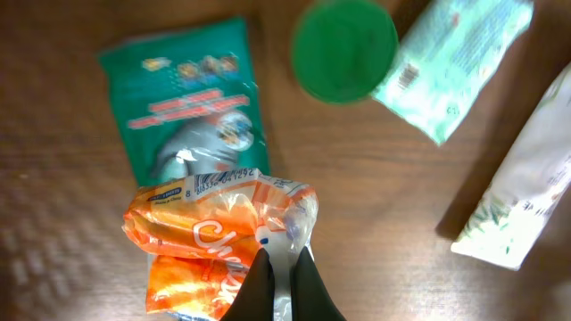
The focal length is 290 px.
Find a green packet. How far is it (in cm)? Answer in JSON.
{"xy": [183, 87], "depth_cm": 24.8}
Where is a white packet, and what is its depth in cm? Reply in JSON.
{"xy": [506, 223], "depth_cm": 25.3}
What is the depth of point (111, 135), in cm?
28.4
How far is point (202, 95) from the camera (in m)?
0.248
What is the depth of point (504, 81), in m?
0.260
